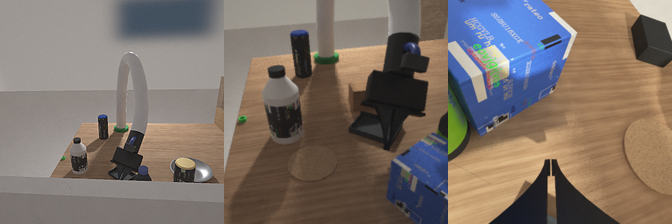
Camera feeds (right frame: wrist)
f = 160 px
How close are the fingertips to the coaster, distance-wise? ~12.4 cm
